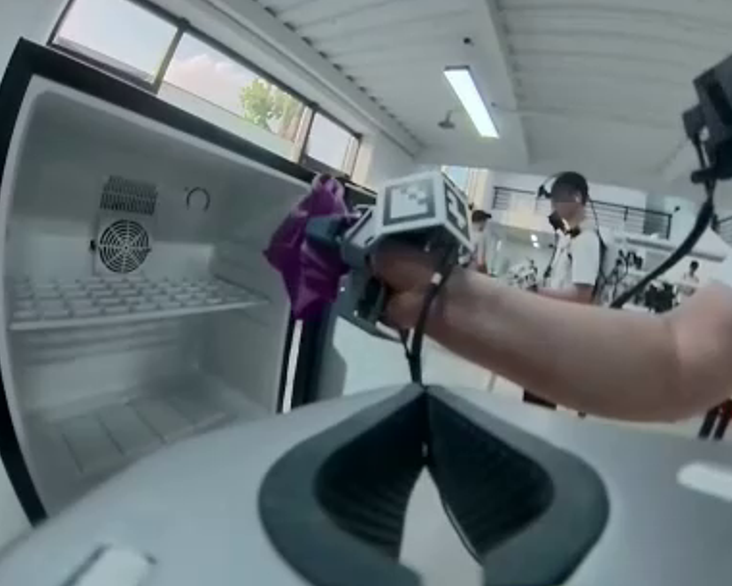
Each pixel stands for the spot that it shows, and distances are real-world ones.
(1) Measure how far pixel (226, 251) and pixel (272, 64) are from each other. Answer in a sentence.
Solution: I'd say 9.3 feet.
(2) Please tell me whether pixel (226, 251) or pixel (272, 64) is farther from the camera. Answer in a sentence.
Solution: Pixel (272, 64) is more distant.
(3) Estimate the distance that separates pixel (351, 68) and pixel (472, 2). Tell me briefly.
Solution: Roughly 5.8 feet.
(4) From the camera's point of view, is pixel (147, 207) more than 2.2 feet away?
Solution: No.
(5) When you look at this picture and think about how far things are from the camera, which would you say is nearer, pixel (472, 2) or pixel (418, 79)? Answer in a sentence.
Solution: I'd say pixel (472, 2).
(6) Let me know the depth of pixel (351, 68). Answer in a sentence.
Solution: I'd say 8.3 feet.
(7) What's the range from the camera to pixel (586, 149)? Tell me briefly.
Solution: 8.5 feet from the camera.
